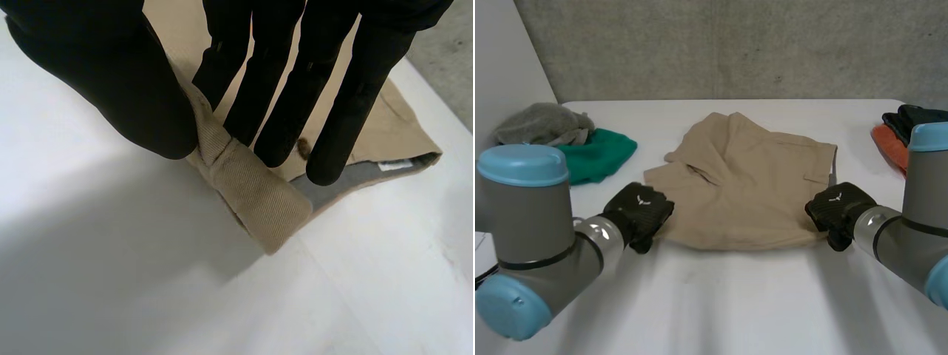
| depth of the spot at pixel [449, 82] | 0.566 m |
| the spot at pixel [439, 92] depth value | 0.580 m |
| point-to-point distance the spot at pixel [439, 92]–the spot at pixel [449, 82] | 0.022 m |
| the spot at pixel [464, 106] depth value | 0.564 m |
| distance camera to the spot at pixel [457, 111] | 0.573 m |
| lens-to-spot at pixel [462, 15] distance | 0.519 m |
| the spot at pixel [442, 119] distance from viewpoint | 0.543 m |
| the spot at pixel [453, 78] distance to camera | 0.560 m |
